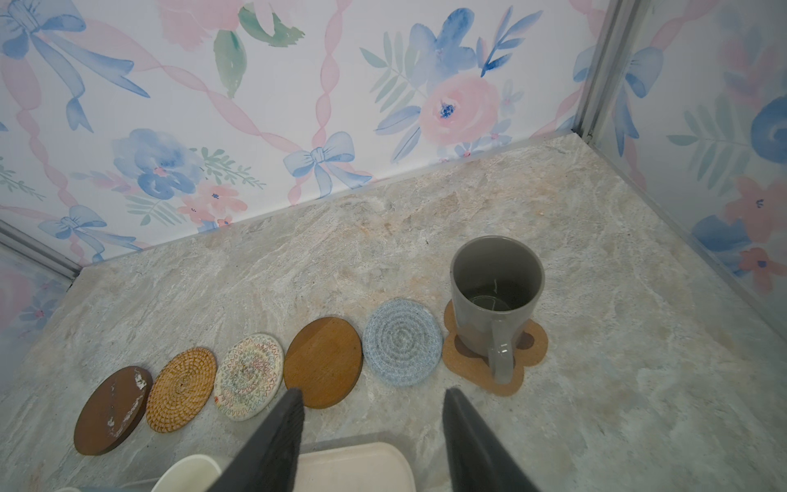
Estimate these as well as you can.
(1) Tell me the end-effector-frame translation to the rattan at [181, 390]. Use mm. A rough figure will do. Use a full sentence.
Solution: It's 270 mm to the left, 264 mm down and 208 mm forward.
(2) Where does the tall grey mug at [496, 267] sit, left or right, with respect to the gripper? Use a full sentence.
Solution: To reach the tall grey mug at [496, 267], the hand has to go right.
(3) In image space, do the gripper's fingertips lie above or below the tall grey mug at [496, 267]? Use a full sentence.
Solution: The gripper's fingertips appear below the tall grey mug at [496, 267] in the 2D image.
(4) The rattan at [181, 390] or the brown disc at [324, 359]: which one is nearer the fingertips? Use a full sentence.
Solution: Comparing distances from the fingertips to the rattan at [181, 390] and to the brown disc at [324, 359], the shorter one belongs to the brown disc.
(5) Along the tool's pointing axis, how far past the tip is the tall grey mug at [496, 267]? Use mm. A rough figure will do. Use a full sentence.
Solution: The remaining forward travel before the fingers are even with the tall grey mug at [496, 267] is 198 mm.
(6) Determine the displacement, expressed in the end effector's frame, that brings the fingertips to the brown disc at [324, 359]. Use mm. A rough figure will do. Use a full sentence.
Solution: The gripper should go 60 mm to the left, 200 mm down and 200 mm forward.
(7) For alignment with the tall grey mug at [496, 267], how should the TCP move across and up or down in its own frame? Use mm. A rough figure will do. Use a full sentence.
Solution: The gripper should go 140 mm to the right and 69 mm down.
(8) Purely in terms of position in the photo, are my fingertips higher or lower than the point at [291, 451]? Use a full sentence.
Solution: The fingertips are higher in the photo.
